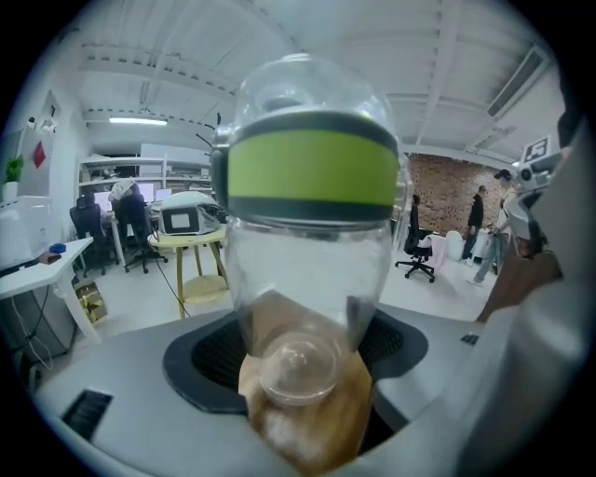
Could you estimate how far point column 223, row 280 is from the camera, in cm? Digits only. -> 104.1
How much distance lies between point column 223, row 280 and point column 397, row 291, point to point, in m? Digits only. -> 1.886
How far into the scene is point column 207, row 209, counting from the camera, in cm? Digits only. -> 74.3
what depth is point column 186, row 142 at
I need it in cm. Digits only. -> 294.7
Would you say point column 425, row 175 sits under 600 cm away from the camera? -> Yes.
